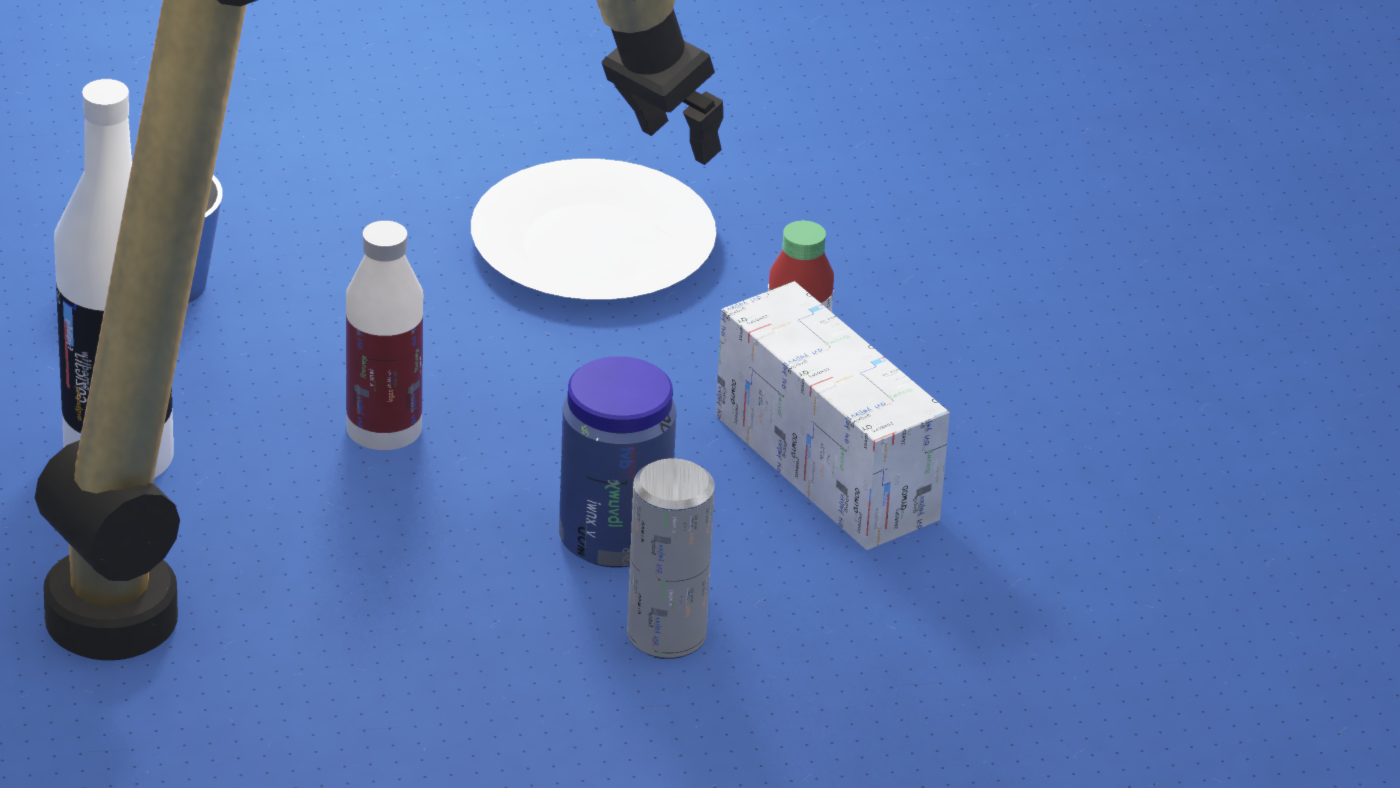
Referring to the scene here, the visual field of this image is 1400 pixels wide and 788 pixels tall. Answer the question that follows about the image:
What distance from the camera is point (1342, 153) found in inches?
148.79

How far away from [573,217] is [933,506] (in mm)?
434

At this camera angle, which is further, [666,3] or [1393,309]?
[1393,309]

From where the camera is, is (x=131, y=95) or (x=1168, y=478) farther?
(x=131, y=95)

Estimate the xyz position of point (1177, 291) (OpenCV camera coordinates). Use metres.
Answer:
(0.353, -0.076, 3.622)

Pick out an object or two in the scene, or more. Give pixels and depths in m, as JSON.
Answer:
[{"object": "plate", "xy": [593, 229], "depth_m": 3.648}, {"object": "can", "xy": [670, 558], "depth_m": 3.202}]

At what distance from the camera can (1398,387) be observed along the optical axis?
11.607ft

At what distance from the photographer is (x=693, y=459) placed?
3435 millimetres

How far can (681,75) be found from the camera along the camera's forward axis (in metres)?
3.281

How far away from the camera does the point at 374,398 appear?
11.161ft

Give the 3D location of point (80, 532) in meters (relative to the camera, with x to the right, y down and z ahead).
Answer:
(-0.402, 0.090, 3.175)

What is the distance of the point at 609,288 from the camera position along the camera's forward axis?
11.731ft

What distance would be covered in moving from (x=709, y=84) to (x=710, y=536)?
27.22 inches

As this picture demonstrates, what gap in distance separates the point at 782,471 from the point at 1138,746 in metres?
0.360

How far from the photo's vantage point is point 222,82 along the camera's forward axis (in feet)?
9.976

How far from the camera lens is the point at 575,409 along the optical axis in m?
3.270

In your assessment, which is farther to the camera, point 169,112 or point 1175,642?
point 1175,642

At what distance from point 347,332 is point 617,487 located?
0.787 feet
